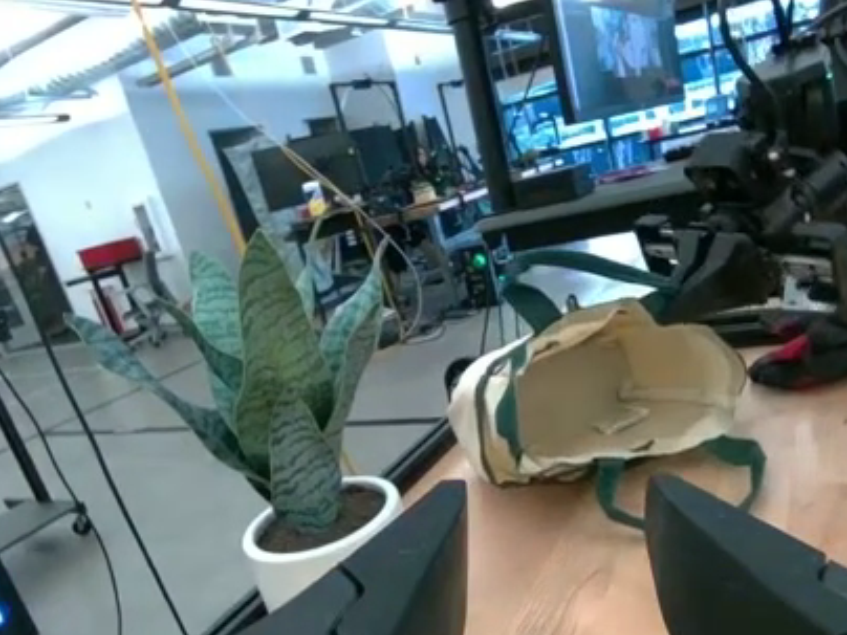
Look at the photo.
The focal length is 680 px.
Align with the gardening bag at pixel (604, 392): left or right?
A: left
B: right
B: right
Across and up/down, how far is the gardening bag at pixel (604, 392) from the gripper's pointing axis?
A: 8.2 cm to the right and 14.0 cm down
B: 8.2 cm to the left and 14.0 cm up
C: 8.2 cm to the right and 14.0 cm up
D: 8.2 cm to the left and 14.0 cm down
A: 8.2 cm to the right and 14.0 cm down
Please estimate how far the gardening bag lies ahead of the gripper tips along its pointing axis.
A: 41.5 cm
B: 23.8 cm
A: 41.5 cm
